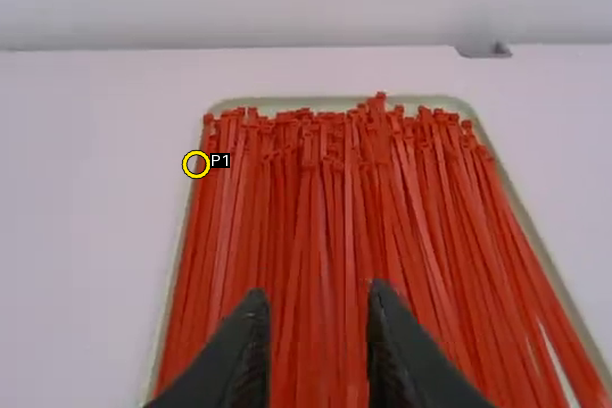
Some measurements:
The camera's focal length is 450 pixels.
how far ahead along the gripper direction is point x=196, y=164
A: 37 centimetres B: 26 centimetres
B

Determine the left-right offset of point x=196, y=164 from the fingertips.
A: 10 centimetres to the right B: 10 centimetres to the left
B

